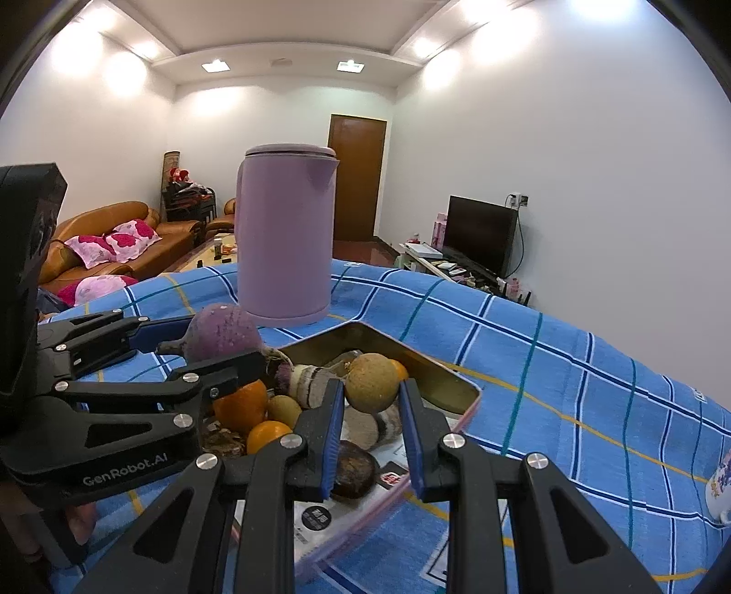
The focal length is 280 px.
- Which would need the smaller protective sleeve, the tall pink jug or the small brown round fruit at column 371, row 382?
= the small brown round fruit
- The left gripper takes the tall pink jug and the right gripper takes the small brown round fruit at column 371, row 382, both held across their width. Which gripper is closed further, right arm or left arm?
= right arm
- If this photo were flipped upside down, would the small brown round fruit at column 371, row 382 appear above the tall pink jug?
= yes
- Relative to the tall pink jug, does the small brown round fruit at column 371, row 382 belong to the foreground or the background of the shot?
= the foreground
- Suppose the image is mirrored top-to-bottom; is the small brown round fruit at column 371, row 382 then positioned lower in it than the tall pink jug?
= no
